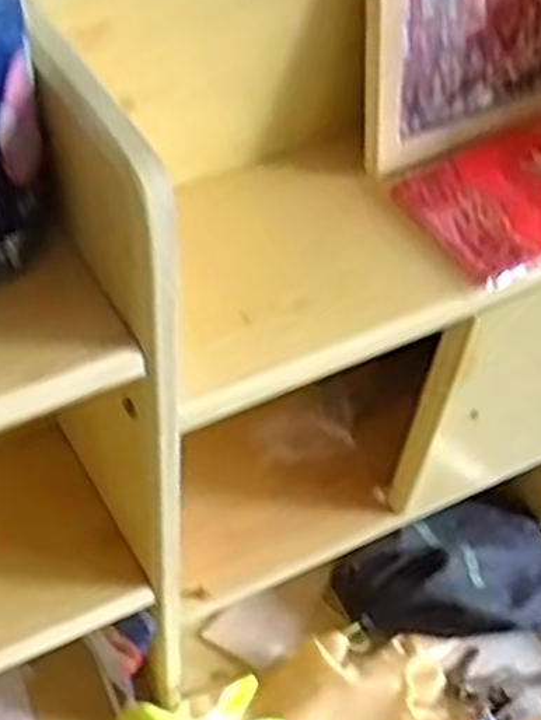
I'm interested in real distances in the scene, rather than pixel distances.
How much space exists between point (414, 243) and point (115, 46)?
0.186 m

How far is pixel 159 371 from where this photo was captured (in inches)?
16.85

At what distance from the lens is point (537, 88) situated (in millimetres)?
628

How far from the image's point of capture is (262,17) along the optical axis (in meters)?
0.526

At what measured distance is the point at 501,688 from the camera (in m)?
0.766

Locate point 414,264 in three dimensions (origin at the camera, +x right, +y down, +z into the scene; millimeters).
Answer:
(76, -49, 544)

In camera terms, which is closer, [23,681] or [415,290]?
[415,290]

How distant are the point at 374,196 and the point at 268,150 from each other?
67 millimetres

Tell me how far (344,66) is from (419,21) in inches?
1.81

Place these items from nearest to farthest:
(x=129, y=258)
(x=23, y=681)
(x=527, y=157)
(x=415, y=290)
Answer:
1. (x=129, y=258)
2. (x=415, y=290)
3. (x=527, y=157)
4. (x=23, y=681)

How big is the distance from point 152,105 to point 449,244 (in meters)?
0.174

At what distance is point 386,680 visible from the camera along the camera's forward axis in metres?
0.738

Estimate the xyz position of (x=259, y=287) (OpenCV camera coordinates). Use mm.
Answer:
(-6, -36, 524)

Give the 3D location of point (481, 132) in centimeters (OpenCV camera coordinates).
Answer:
(12.1, -12.9, 61.2)

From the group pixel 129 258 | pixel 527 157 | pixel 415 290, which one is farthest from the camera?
pixel 527 157

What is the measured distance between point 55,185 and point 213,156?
121 millimetres

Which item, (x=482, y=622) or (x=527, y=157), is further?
(x=482, y=622)

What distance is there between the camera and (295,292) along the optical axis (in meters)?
0.526

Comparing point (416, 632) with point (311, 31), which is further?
point (416, 632)

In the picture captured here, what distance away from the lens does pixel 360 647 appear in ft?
2.519

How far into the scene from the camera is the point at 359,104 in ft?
1.878

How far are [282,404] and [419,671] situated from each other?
0.256 metres

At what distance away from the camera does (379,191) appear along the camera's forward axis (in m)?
0.578
